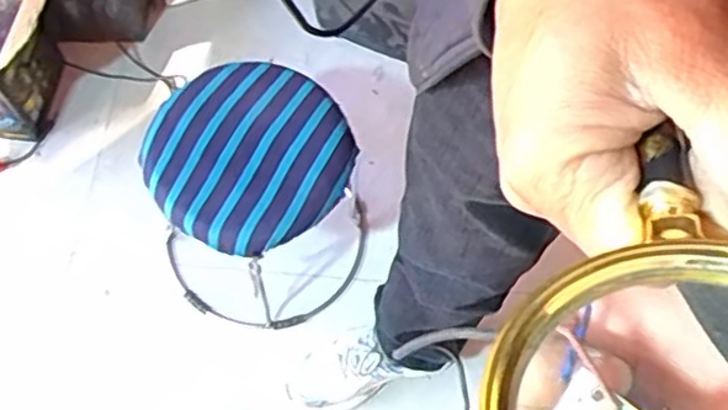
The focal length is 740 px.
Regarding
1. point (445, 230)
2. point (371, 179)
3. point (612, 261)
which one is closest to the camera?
point (612, 261)

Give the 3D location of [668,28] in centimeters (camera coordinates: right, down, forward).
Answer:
(7.5, -4.4, 18.4)

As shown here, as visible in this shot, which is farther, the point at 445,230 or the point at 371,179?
the point at 371,179

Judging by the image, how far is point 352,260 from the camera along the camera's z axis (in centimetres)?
127.1

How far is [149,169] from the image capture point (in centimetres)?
97.7

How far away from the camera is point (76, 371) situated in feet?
3.824

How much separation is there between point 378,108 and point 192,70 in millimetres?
372

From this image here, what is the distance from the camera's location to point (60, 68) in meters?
1.347

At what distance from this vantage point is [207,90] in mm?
1025

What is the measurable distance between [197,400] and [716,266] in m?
1.062

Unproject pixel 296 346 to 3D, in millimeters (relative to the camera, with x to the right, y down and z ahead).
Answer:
(-107, 224, 1166)

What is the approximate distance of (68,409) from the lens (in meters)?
1.134

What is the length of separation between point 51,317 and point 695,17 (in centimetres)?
119.2

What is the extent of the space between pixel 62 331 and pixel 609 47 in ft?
3.831

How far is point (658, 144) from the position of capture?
0.206 metres

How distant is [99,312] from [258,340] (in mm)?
269

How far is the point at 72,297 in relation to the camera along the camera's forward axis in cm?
120.1

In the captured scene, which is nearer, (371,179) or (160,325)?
(160,325)

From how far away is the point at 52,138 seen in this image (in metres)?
1.309

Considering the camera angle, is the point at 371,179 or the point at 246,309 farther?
the point at 371,179

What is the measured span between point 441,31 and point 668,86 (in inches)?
11.00

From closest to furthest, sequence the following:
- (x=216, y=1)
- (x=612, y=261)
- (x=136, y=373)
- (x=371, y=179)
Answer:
(x=612, y=261)
(x=136, y=373)
(x=371, y=179)
(x=216, y=1)

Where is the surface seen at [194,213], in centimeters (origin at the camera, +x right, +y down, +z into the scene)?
(-22.3, 1.1, 95.9)
